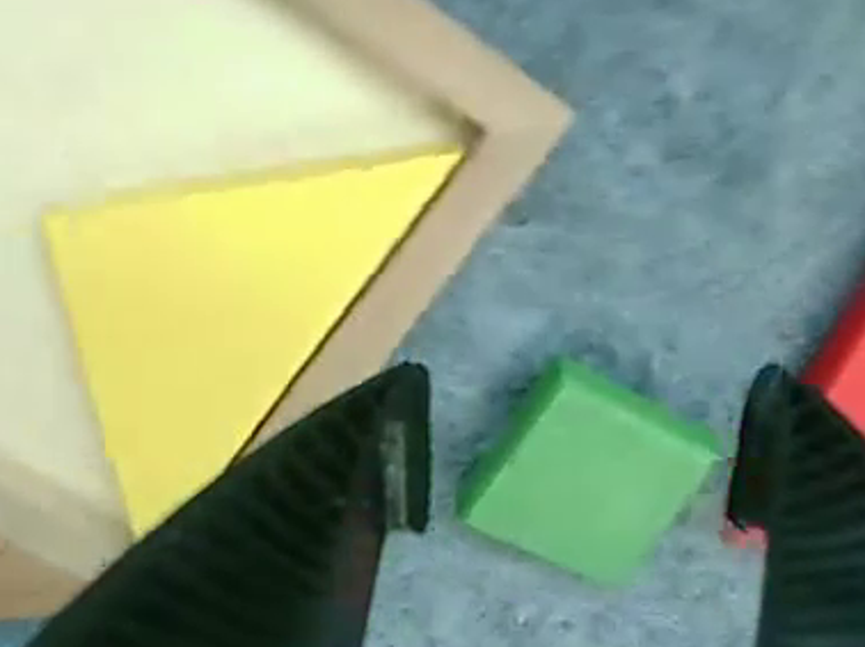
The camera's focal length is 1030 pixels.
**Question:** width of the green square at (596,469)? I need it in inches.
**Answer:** 1.4 inches

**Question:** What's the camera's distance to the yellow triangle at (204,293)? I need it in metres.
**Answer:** 0.171 metres or so.

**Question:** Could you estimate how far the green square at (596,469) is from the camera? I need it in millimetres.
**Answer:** 183 millimetres.

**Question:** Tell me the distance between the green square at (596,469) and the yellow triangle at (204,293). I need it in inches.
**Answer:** They're about 2.9 inches apart.

